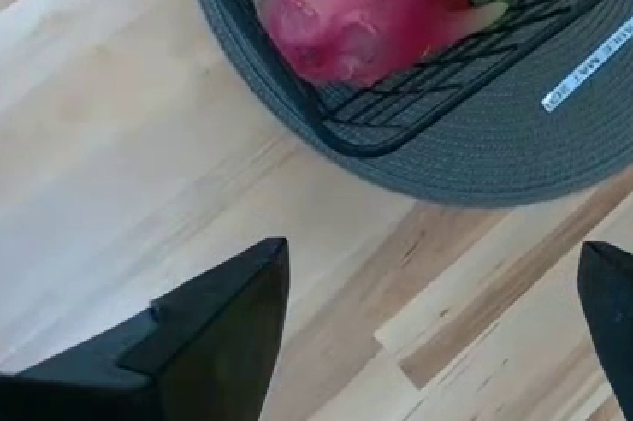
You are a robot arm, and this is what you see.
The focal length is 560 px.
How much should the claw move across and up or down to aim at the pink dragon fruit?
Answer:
Move 2.6cm to the left and 4.2cm up to align with the pink dragon fruit.
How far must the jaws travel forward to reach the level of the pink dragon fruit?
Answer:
15.9cm more.
